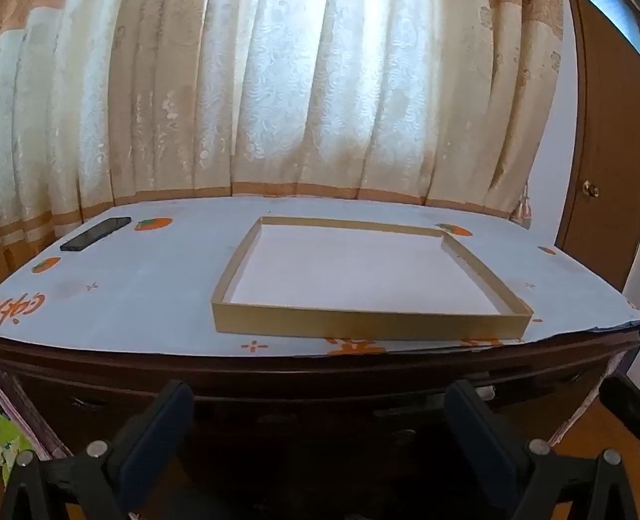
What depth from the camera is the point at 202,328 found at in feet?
0.79

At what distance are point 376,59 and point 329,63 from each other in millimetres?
118

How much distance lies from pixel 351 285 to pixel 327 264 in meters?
0.05

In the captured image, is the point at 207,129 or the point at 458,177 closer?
the point at 207,129

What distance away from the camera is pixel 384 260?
391mm

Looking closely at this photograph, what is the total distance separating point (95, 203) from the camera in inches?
25.24

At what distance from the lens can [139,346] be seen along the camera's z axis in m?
0.21

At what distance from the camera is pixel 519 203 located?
31.96 inches

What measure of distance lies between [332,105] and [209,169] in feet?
1.07

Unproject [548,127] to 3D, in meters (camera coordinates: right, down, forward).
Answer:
(0.755, -0.474, 0.729)

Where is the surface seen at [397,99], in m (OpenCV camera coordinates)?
(0.183, -0.390, 0.639)

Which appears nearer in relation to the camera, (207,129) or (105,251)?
(105,251)

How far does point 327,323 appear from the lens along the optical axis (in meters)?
0.23

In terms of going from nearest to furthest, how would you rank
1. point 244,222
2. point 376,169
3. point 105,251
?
point 105,251 → point 244,222 → point 376,169

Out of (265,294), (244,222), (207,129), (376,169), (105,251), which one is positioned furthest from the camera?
(376,169)

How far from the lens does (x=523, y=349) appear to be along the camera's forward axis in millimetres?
244

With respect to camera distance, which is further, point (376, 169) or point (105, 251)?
point (376, 169)

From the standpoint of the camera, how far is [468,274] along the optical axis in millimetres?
380

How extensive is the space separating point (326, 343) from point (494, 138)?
77.2 centimetres

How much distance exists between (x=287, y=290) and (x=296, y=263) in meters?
0.07

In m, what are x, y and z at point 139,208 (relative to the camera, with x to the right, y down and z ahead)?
(-0.427, -0.136, 0.626)

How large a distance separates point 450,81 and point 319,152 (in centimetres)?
39.8

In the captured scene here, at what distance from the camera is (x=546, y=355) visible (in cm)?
24.4
